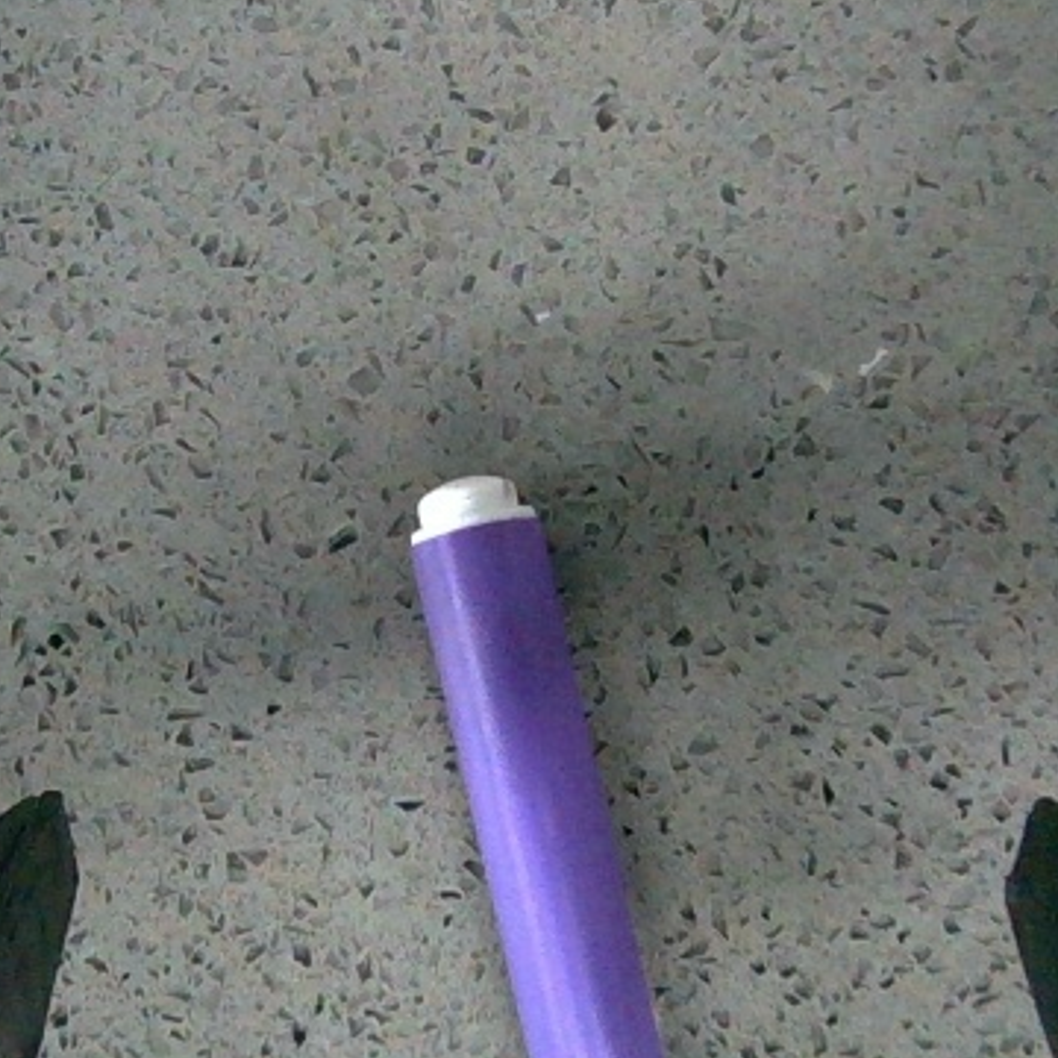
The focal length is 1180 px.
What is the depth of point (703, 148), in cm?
14.6
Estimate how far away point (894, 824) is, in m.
0.140
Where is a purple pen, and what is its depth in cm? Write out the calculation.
Position in the image: (486, 574)
Opposite edges: (495, 903), (621, 874)
Apparent span = sqrt((621 - 495)^2 + (903 - 874)^2) = 129 px
Actual span ≈ 1.5 cm
Distance from the camera = focal length * actual span / apparent span = 1180 * 1.5 / 129 = 13.7 cm
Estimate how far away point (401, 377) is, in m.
0.147
